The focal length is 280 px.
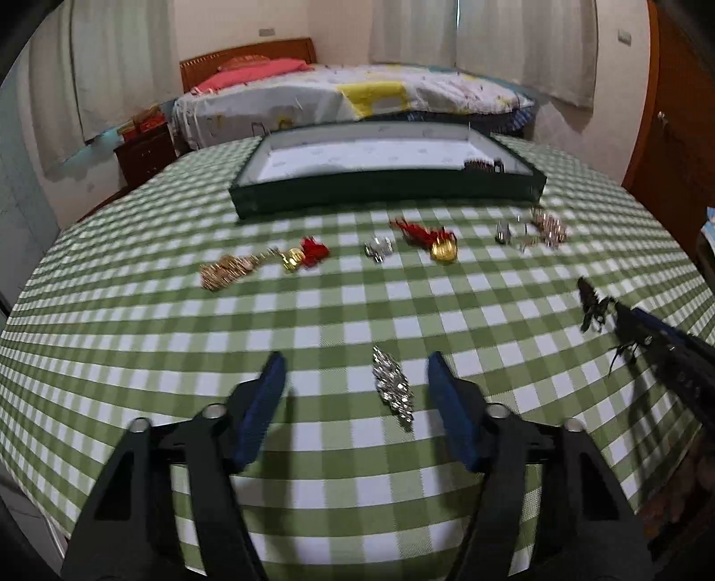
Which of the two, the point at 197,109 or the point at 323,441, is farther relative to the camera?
the point at 197,109

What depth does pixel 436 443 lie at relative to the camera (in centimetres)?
11.0

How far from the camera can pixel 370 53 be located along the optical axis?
5.362ft

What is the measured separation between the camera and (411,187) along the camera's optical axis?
0.240 meters

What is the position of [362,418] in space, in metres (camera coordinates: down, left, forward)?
(0.062, -0.002, 0.122)

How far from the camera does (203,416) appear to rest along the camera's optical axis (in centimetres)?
6.8

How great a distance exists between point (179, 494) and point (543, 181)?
1.304 feet

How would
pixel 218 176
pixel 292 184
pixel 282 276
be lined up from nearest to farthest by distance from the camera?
1. pixel 282 276
2. pixel 292 184
3. pixel 218 176

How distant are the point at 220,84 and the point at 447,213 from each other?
2094 millimetres

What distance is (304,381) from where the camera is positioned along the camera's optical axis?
136 millimetres

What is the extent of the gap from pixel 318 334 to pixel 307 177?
0.459ft

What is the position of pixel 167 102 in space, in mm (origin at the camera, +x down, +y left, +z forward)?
(-1490, 1518, 1418)

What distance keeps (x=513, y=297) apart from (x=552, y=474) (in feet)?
0.446

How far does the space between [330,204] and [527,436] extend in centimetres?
23.4

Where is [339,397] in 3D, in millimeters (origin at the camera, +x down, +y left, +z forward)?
(54, 9, 129)

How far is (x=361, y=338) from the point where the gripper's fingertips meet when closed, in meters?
0.024

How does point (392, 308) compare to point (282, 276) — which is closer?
point (392, 308)

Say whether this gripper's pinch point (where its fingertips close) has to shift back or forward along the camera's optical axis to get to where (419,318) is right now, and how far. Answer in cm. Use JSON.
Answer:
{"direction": "forward", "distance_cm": 3.0}

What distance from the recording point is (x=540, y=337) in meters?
0.145

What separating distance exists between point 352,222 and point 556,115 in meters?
1.766

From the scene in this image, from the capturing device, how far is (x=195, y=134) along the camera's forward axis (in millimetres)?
1317

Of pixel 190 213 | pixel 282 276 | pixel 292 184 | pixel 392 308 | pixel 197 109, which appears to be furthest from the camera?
pixel 197 109

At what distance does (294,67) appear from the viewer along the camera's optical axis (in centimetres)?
162.8

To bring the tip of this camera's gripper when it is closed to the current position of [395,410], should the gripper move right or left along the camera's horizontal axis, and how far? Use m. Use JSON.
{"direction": "right", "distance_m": 0.018}

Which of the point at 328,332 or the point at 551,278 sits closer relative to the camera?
the point at 328,332

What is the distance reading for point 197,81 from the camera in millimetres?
1505

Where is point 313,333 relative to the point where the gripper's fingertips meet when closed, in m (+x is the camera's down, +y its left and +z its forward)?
(-0.009, 0.026, 0.026)
